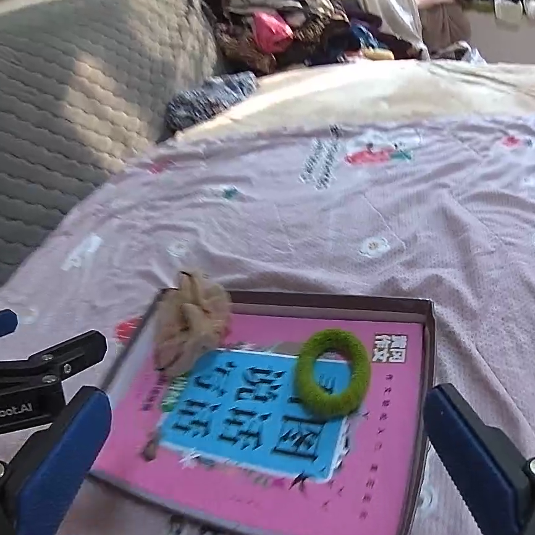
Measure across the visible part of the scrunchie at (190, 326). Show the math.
Physical size ≈ 10.2 cm
Opposite edges: (175, 377), (205, 279)
Size in pixels = sqrt((205 - 175)^2 + (377 - 279)^2) = 102 px
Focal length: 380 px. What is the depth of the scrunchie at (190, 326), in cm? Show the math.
Distance = focal length * physical size / size in pixels = 380 * 10.2 / 102 = 38.0 cm
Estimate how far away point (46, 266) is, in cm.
60.0
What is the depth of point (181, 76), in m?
1.210
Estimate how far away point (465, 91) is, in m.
0.843
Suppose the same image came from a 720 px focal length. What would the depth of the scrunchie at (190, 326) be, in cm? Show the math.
Distance = focal length * physical size / size in pixels = 720 * 10.2 / 102 = 72.0 cm
